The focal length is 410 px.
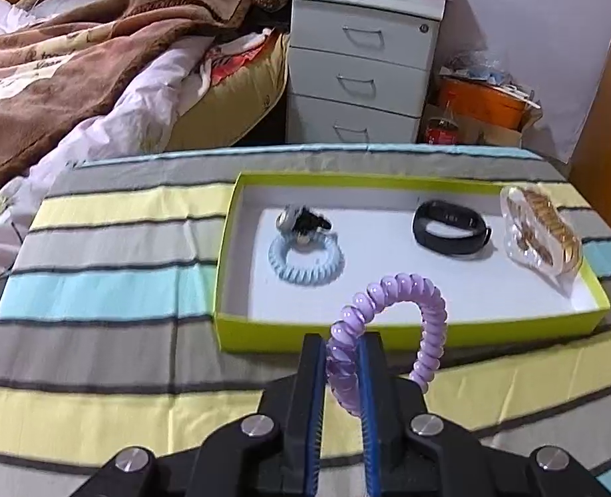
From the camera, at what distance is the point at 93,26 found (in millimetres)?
940

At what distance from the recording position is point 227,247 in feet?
0.92

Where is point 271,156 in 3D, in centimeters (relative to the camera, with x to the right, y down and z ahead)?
(-3.5, -9.4, 41.4)

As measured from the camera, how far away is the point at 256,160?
0.41 meters

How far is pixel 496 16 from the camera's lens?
1146 mm

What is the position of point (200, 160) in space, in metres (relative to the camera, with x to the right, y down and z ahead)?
(-0.109, -0.089, 0.403)

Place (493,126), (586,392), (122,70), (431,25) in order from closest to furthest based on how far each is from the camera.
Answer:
(586,392)
(122,70)
(431,25)
(493,126)

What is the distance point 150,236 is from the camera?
1.050ft

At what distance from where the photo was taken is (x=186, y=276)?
29.0cm

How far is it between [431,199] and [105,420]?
310 mm

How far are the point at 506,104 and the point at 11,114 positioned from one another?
4.338ft

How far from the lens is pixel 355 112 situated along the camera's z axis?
109.7cm

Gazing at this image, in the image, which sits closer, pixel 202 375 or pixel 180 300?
pixel 202 375

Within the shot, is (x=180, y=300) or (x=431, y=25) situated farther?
(x=431, y=25)

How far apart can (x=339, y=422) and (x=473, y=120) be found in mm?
1200

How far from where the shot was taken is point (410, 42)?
91.7cm

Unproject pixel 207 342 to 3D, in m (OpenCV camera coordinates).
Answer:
(-0.062, 0.060, 0.250)

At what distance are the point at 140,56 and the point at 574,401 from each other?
0.87m

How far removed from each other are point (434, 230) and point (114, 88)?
0.63 meters

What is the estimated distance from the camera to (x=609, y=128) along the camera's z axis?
99.2cm

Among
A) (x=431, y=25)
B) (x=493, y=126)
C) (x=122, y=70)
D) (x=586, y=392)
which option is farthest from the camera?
(x=493, y=126)

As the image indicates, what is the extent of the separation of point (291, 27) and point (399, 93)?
0.34m

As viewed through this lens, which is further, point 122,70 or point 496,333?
point 122,70
